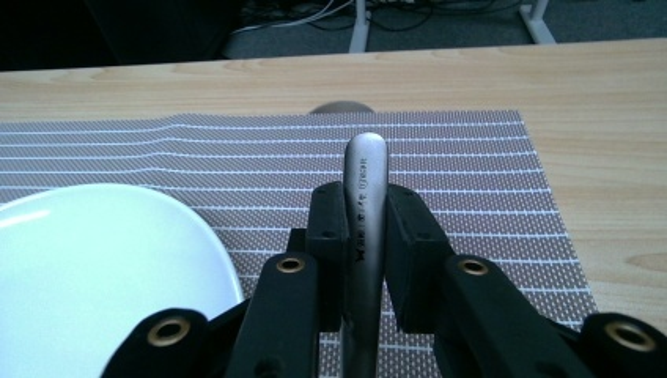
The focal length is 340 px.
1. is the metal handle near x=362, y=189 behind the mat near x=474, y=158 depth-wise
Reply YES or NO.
NO
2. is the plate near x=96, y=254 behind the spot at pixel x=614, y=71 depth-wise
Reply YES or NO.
NO
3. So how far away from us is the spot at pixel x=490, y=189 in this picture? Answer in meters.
About 0.172 m
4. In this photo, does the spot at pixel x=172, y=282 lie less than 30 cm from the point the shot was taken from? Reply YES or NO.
YES
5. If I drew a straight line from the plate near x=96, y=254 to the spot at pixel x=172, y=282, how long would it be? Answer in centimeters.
About 4.8 cm
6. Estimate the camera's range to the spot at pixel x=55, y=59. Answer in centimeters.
About 120.7 cm
